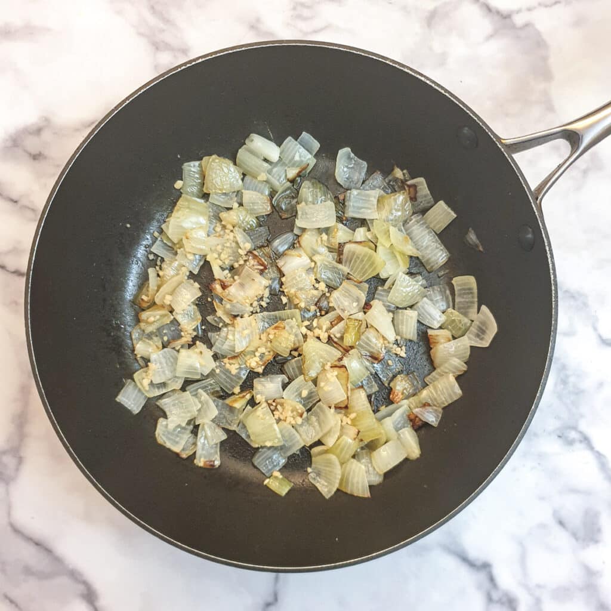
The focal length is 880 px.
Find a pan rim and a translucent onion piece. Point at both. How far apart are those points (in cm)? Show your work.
Pan rim: pixel (233, 51), depth: about 45.8 cm
Translucent onion piece: pixel (426, 243), depth: about 49.5 cm
Difference across the image: about 14.3 cm
Depth difference = 49.5 - 45.8 = 3.7 cm
Straight-line distance = sqrt(difference across the image^2 + depth difference^2) = sqrt(14.3^2 + 3.7^2) = 14.8 cm
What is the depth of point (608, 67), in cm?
49.9
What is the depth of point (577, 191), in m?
0.496
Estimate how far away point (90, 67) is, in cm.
50.0
